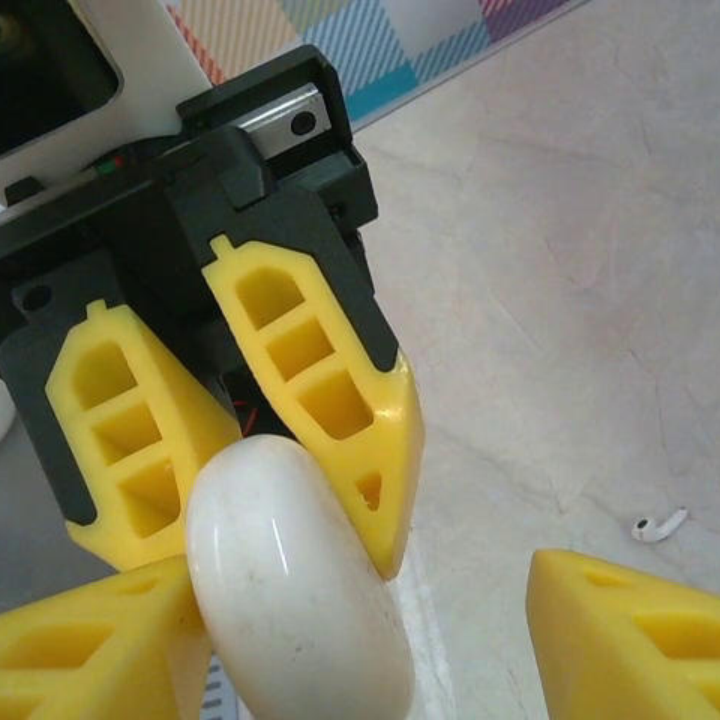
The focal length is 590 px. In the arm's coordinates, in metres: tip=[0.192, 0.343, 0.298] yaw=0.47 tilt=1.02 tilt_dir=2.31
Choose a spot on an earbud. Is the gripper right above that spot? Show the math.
Earbud: at (645, 531)
Spot straight below the gripper: (369, 584)
Error right in the picture ≈ 0.049 m
Error up in the picture ≈ 0.061 m
Picture right, in the arm's axes = (cos(yaw), sin(yaw)) = (cos(0.47), sin(0.47)) = (0.892, 0.453)
Picture up, in the arm's axes = (-sin(yaw), cos(yaw)) = (-0.453, 0.892)
Move = error right × picture right + error up × picture up = 0.049 × (0.892, 0.453) + 0.061 × (-0.453, 0.892) = (0.016, 0.077) m
New position = tip + move = (0.192, 0.343) + (0.016, 0.077) = (0.208, 0.420) m
Distance to move = √(0.016² + 0.077²) = 0.079 m
Lined up (within 0.02 m)? 0.079 ≥ 0.02, so no
